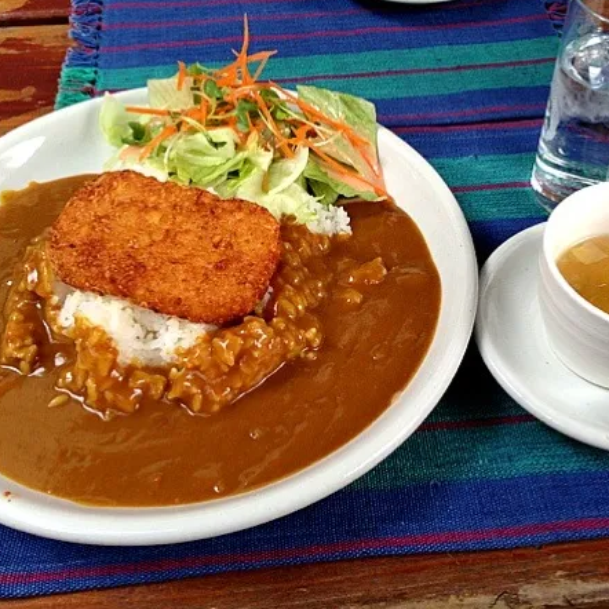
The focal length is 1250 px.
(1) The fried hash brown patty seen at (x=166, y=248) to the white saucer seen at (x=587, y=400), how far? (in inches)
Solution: approximately 7.7 inches
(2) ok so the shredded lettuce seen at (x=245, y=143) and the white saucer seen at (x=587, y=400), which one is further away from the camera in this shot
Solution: the shredded lettuce
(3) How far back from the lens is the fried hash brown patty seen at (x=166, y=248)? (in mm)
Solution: approximately 558 millimetres
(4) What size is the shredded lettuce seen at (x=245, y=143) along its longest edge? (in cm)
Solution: approximately 14.2 centimetres
